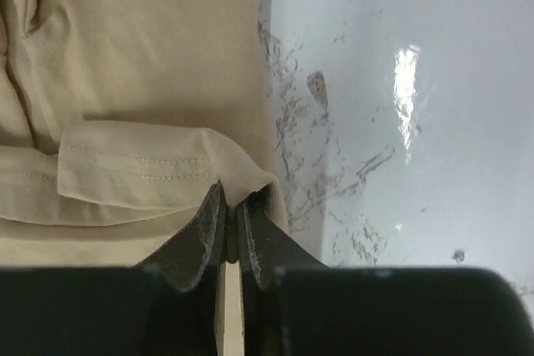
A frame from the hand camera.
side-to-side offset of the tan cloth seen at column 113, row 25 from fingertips 4.9 centimeters left
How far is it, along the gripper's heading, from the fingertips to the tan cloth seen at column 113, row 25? roughly 6.1 centimeters
